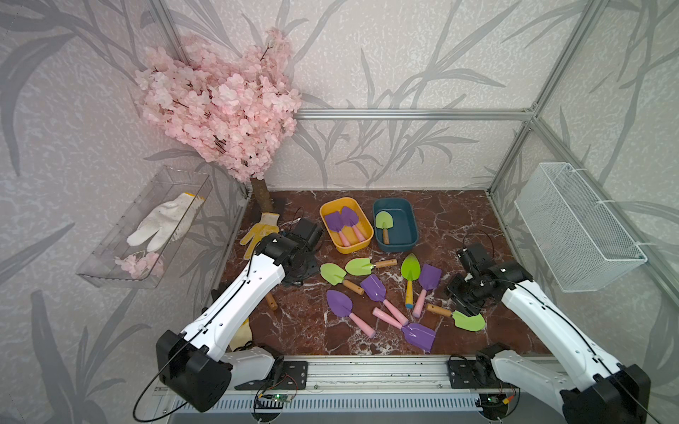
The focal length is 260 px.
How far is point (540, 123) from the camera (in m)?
0.939
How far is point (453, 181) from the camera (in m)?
1.249
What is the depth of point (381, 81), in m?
0.894
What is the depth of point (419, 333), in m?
0.816
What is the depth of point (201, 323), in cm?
41.6
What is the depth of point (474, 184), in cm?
126.4
